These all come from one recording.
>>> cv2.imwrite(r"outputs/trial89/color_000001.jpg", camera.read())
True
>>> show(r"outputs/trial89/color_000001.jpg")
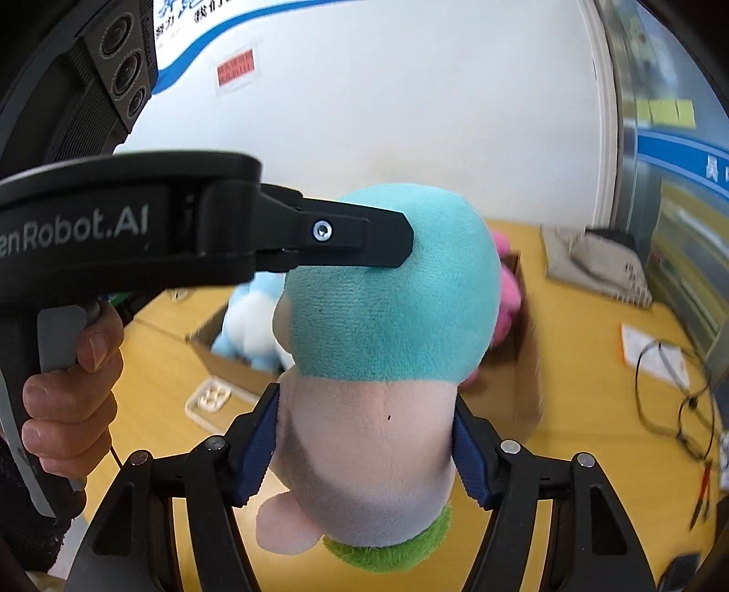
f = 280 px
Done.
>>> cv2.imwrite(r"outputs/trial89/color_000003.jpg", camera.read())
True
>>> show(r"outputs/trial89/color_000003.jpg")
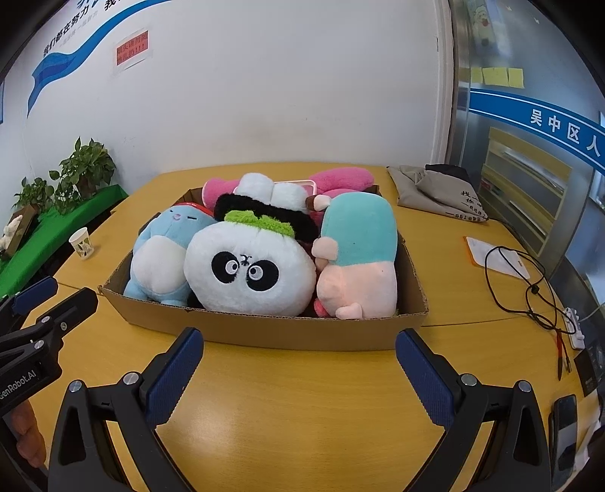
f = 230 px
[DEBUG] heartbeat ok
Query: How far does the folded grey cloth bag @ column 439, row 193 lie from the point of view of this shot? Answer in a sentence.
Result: Seen from the camera, the folded grey cloth bag @ column 439, row 193 lies at a depth of 56.9 cm.
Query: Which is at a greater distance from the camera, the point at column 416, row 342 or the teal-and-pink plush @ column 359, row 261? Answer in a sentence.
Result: Out of the point at column 416, row 342 and the teal-and-pink plush @ column 359, row 261, the one further from the camera is the teal-and-pink plush @ column 359, row 261.
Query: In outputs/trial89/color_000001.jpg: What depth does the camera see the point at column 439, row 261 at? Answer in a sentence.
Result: The point at column 439, row 261 is at a depth of 8.7 cm.
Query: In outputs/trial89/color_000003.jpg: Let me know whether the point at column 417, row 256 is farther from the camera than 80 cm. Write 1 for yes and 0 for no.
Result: 0
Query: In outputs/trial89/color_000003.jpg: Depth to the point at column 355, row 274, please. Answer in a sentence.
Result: The point at column 355, row 274 has a depth from the camera of 24.0 cm.
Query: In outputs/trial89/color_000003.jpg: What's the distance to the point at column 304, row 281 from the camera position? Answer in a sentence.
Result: The depth at the point at column 304, row 281 is 26.2 cm.
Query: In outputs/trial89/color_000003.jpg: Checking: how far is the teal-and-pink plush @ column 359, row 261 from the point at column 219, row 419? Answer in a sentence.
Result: The segment joining the teal-and-pink plush @ column 359, row 261 and the point at column 219, row 419 has a length of 23.9 cm.
